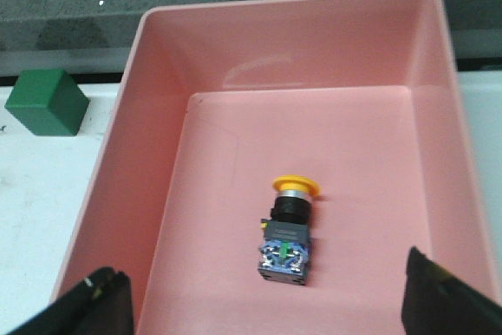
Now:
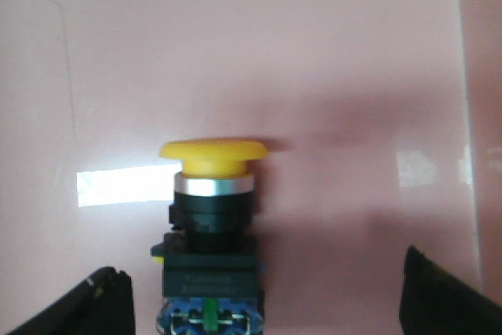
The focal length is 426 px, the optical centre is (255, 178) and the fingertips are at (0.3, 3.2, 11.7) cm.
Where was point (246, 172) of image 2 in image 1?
[310, 194]
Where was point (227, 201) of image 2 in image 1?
[298, 200]
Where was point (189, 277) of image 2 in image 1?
[276, 230]
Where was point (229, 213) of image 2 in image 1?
[299, 205]
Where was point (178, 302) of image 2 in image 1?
[269, 242]
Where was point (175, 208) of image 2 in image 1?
[274, 208]
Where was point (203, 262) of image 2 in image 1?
[284, 225]
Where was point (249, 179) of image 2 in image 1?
[310, 198]
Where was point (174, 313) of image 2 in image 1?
[266, 247]
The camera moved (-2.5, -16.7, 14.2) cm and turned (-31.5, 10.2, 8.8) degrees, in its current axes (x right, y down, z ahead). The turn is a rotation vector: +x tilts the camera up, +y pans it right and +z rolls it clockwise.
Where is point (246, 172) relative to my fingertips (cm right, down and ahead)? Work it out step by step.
In image 1: (310, 194)
Lens distortion: small
Without the rotation = (310, 194) rotated by (31.5, -10.2, -8.8) degrees = (216, -64)
Parallax in y = -64 - 172 = -236 px
Pixels from centre = -64 - 178 = -242 px
Depth = (focal length * move down - pixels from centre * move ahead) / parallax = (426 * (-16.7) - (-242) * 14.2) / (-236) = (-7114.2 - (-3436.4)) / (-236) = -3677.8 / (-236) = 15.6 cm
Right of the camera = (x - centre x) * depth / focal length = (246 - 255) * 15.6 / 426 = -0.3 cm
Down from the camera = (y - centre y) * depth / focal length = (172 - 178) * 15.6 / 426 = -0.2 cm
From the fingertips = (right, down, depth) - fingertips = (-0.3, -0.2, 15.6) - (0.3, 3.2, 11.7) = (-0.6, -3.4, 3.9) cm
Between the fingers? no
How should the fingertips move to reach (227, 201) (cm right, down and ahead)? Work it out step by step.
In image 1: (298, 200)
Lens distortion: small
Without the rotation = (298, 200) rotated by (31.5, -10.2, -8.8) degrees = (204, -55)
Parallax in y = -55 - 201 = -256 px
Pixels from centre = -55 - 178 = -233 px
Depth = (focal length * move down - pixels from centre * move ahead) / parallax = (426 * (-16.7) - (-233) * 14.2) / (-256) = (-7114.2 - (-3308.6)) / (-256) = -3805.6 / (-256) = 14.9 cm
Right of the camera = (x - centre x) * depth / focal length = (227 - 255) * 14.9 / 426 = -1.0 cm
Down from the camera = (y - centre y) * depth / focal length = (201 - 178) * 14.9 / 426 = 0.8 cm
From the fingertips = (right, down, depth) - fingertips = (-1.0, 0.8, 14.9) - (0.3, 3.2, 11.7) = (-1.3, -2.4, 3.2) cm
Between the fingers? no
